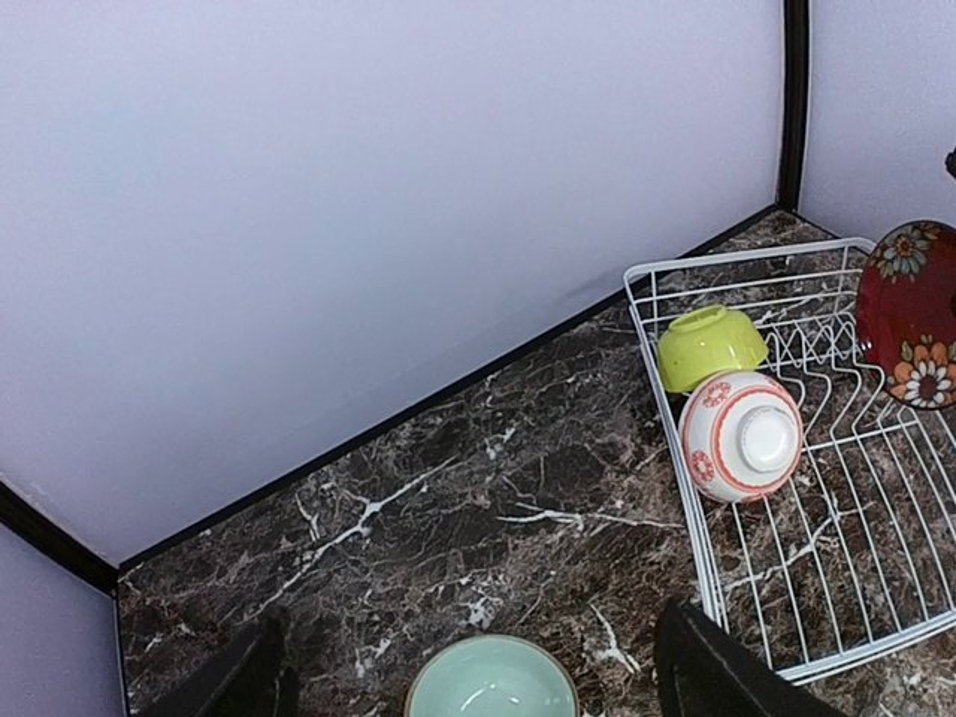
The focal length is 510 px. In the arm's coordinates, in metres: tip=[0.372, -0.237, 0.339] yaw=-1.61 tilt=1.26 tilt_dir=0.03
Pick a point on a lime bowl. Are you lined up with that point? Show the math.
Lime bowl: pixel (486, 675)
Spot straight below the gripper: below the image
Error right in the image: about -0.055 m
Error up in the image: about 0.054 m
Image right, in the arm's axes = (cos(yaw), sin(yaw)) = (cos(-1.61), sin(-1.61)) = (-0.039, -0.999)
Image up, in the arm's axes = (-sin(yaw), cos(yaw)) = (0.999, -0.039)
Move = error right * image right + error up * image up = -0.055 * (-0.039, -0.999) + 0.054 * (0.999, -0.039) = (0.056, 0.053) m
Goal = tip + move = (0.372, -0.237) + (0.056, 0.053) = (0.428, -0.184) m
Length of the move = sqrt(0.056^2 + 0.053^2) = 0.077 m
Lined up (within 0.02 m)? 0.077 >= 0.02, so no
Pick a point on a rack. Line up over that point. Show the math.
Rack: pixel (828, 574)
Spot straight below the gripper: below the image
Error right in the image: about 0.237 m
Error up in the image: about 0.092 m
Image right, in the arm's axes = (cos(yaw), sin(yaw)) = (cos(-1.61), sin(-1.61)) = (-0.039, -0.999)
Image up, in the arm's axes = (-sin(yaw), cos(yaw)) = (0.999, -0.039)
Move = error right * image right + error up * image up = 0.237 * (-0.039, -0.999) + 0.092 * (0.999, -0.039) = (0.083, -0.240) m
Goal = tip + move = (0.372, -0.237) + (0.083, -0.240) = (0.455, -0.477) m
Length of the move = sqrt(0.083^2 + (-0.240)^2) = 0.254 m
Already lined up (within 0.02 m)? 0.254 >= 0.02, so no
